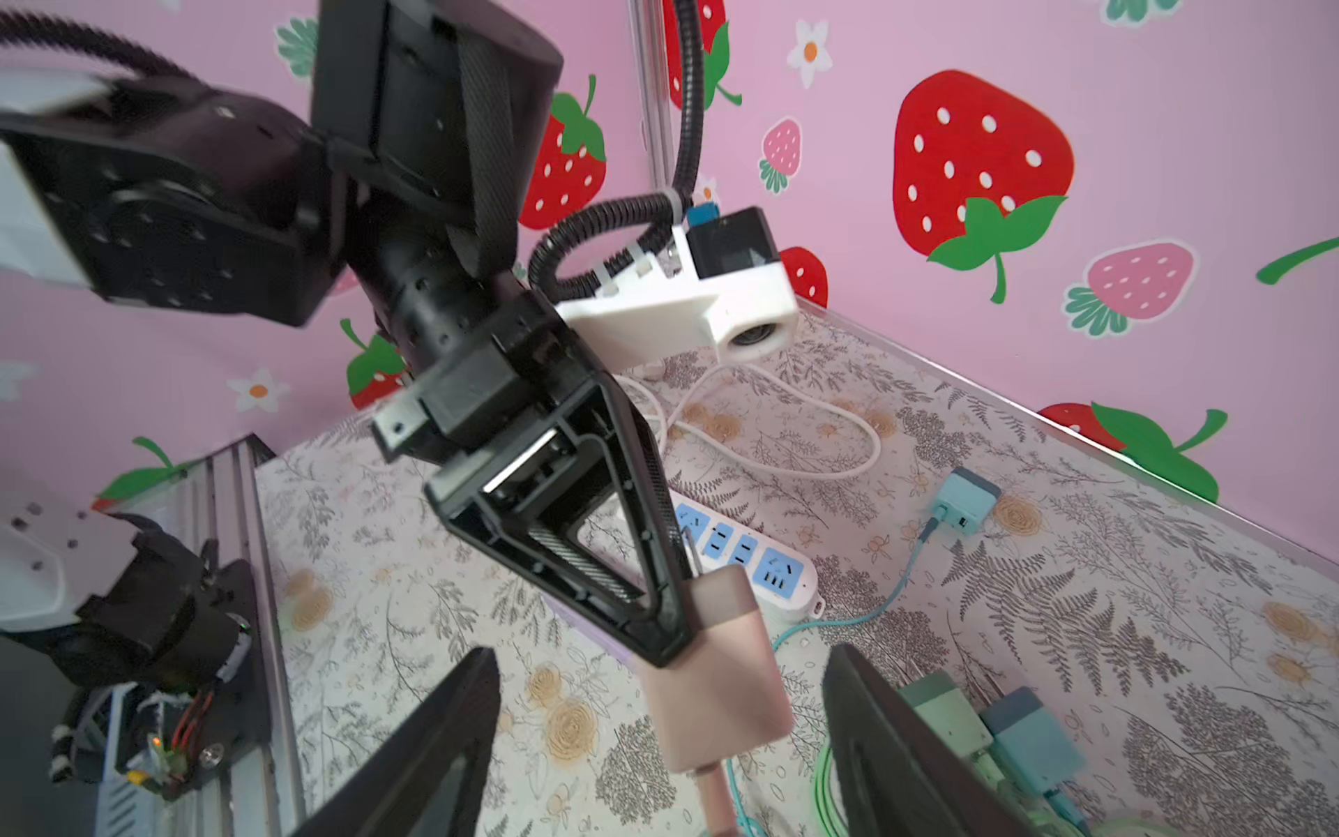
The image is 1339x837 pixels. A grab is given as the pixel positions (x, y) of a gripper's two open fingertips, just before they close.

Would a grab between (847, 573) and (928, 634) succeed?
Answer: No

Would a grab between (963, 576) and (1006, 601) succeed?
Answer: No

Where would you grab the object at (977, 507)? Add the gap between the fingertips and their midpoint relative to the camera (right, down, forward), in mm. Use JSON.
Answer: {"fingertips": [[907, 495], [1003, 550]], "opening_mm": 83, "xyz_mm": [268, 98, 431]}

